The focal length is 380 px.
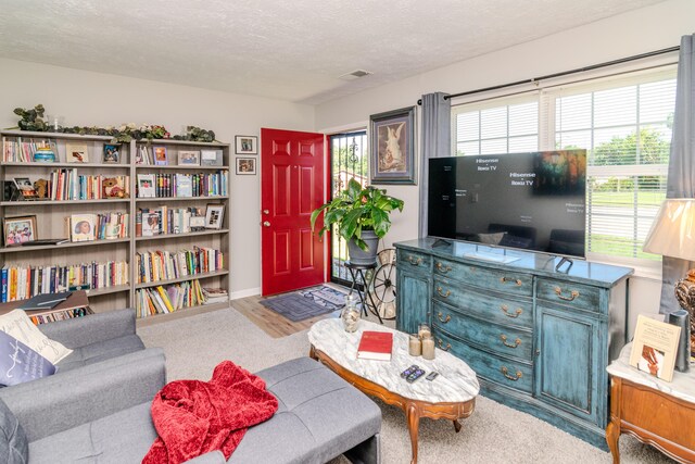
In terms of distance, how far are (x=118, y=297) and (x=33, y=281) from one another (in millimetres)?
749

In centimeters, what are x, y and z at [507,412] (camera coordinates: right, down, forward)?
(99, 112, 236)

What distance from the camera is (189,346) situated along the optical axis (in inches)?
132

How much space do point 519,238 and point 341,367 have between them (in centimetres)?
147

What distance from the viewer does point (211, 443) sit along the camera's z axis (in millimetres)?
1385

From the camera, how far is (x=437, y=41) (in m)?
2.94

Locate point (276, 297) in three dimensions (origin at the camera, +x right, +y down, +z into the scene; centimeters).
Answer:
(-89, 82, 479)

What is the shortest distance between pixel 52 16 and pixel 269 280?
3218mm

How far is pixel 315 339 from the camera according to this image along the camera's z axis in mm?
2432

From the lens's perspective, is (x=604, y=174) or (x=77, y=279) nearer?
(x=604, y=174)

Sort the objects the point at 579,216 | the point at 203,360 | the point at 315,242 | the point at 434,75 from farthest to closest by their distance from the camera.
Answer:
the point at 315,242, the point at 434,75, the point at 203,360, the point at 579,216

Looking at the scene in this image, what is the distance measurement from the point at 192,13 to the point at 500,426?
3.16 metres

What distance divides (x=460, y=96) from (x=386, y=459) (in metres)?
2.87

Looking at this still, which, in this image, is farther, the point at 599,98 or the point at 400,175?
the point at 400,175

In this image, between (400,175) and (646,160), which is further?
(400,175)

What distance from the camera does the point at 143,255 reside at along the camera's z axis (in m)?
3.90

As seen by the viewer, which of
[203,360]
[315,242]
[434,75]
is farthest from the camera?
[315,242]

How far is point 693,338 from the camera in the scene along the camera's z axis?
1877mm

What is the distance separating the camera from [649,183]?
244cm

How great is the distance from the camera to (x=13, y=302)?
2.70 metres

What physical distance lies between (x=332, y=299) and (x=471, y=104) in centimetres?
267

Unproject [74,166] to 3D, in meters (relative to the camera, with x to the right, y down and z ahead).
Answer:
(-2.55, -0.61, 3.56)

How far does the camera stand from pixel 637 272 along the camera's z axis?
2439 mm
